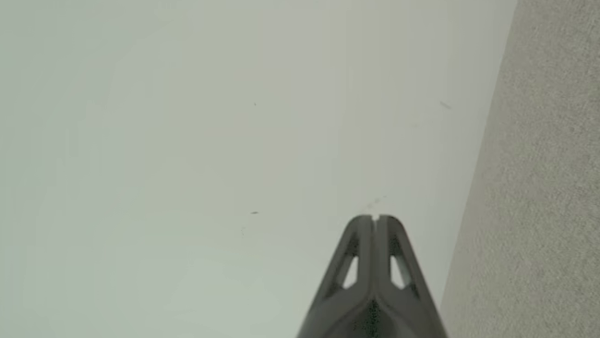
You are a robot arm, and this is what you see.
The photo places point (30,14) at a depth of 0.507m.
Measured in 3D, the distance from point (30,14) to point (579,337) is 0.561m.
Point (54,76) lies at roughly 0.527m from the camera.
